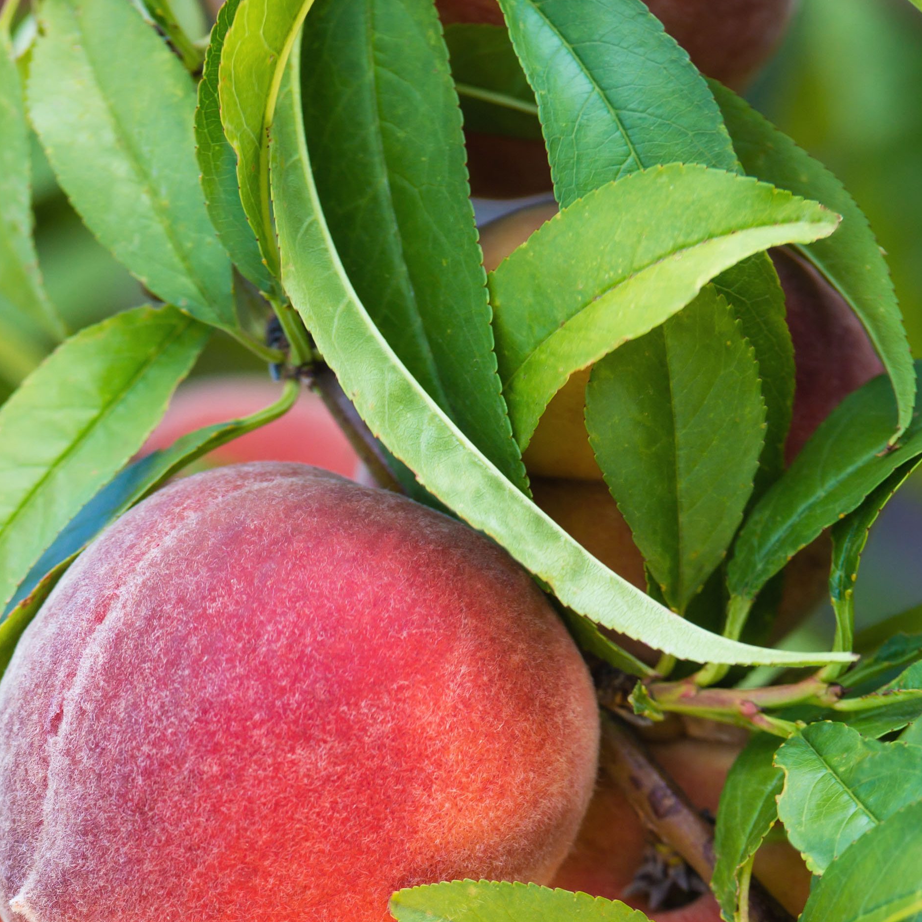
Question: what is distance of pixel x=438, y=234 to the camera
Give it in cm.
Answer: 33.4

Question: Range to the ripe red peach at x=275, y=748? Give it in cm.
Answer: 32.2

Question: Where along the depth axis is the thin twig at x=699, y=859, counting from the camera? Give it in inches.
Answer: 13.6

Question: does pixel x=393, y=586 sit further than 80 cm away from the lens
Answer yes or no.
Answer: no

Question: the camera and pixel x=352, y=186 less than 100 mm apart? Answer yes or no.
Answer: no

